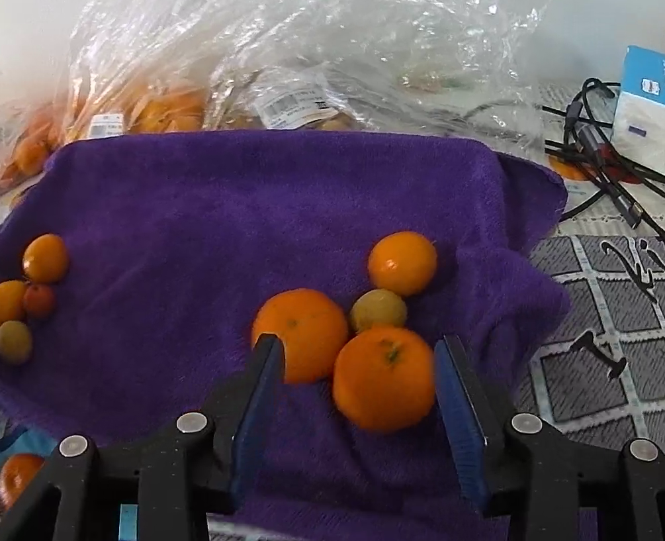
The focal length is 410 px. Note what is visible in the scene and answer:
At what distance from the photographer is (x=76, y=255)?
9.67 inches

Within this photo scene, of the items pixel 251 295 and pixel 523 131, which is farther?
pixel 523 131

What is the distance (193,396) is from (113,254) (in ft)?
0.40

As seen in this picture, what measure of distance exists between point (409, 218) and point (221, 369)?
0.422 feet

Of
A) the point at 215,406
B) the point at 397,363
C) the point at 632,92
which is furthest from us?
the point at 632,92

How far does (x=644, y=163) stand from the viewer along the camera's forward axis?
0.776 ft

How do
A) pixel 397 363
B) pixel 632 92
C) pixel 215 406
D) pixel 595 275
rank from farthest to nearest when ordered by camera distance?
1. pixel 632 92
2. pixel 595 275
3. pixel 397 363
4. pixel 215 406

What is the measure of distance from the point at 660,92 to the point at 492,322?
0.24 meters

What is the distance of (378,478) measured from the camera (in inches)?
5.78

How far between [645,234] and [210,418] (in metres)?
0.26

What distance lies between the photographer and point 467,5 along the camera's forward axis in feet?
0.72

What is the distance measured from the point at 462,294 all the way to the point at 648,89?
223 millimetres

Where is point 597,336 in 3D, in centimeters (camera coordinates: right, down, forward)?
(12.7, 3.4, 16.5)

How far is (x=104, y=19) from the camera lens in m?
0.28

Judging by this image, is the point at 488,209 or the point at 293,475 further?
the point at 488,209

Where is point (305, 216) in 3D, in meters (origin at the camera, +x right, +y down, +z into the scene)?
(-0.016, -0.032, 0.239)

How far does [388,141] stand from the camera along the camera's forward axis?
0.743ft

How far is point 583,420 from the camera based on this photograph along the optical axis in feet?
0.47

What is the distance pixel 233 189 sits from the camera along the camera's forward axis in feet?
0.86

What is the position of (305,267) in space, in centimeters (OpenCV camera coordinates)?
(-1.4, -0.1, 21.6)

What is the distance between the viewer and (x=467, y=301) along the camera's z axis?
0.575 feet

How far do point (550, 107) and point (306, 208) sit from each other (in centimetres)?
23.1

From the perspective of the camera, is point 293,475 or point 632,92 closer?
point 293,475
